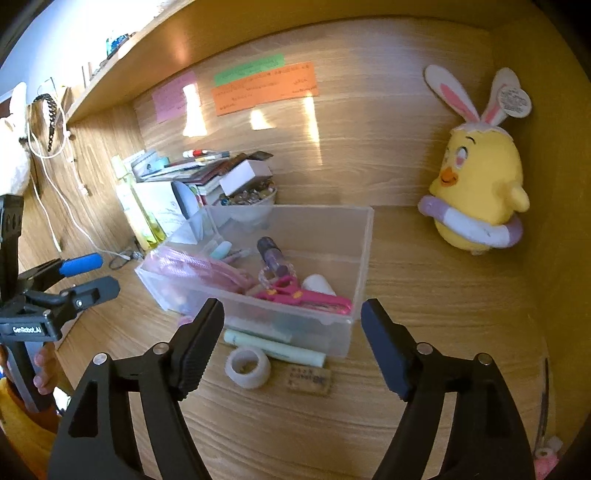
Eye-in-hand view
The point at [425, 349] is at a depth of sixty-seven millimetres.
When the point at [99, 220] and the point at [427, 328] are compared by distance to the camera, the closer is the point at [427, 328].
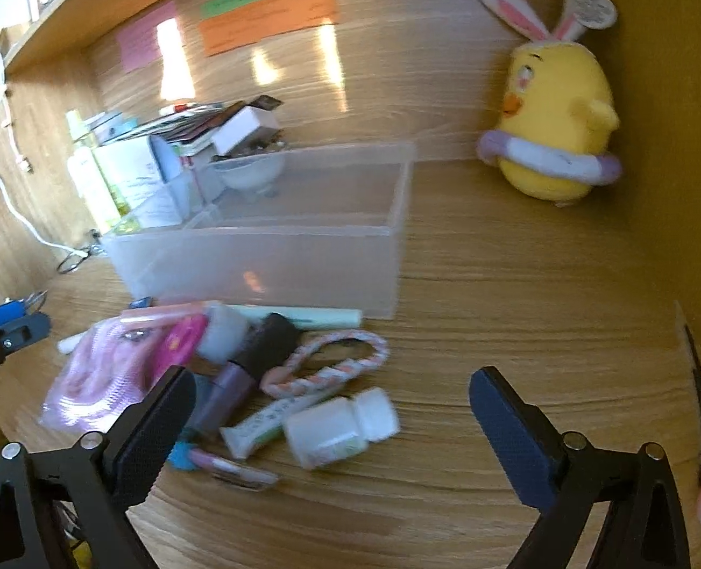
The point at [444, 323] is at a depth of two hundred twelve millimetres.
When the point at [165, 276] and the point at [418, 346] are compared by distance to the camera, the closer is the point at [418, 346].
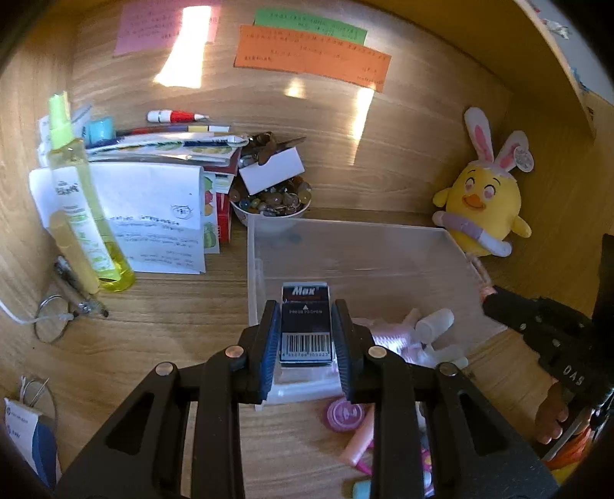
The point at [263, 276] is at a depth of two hundred fifty-four millimetres.
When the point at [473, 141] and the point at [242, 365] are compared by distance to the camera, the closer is the point at [242, 365].
